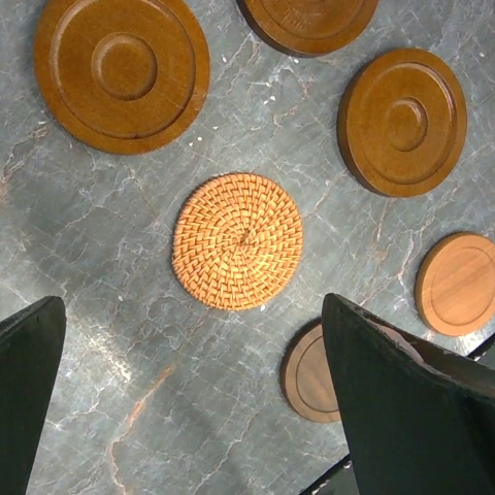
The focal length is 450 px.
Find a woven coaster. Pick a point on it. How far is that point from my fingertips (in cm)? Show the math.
Where the fingertips would meet: at (190, 304), depth ~ 14.9 cm
Woven coaster: at (236, 252), depth ~ 31.8 cm
Ahead = object depth - fingertip depth = 31.8 - 14.9 = 16.9 cm
Right of the fingertips ~ 3.0 cm
Down from the fingertips ~ -1.6 cm
Total distance = sqrt(ahead**2 + right**2 + down**2) = sqrt(16.9**2 + 3.0**2 + (-1.6)**2) = 17.2 cm
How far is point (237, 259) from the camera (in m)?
0.319
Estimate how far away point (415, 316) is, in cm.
37.7
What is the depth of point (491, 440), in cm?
6.4
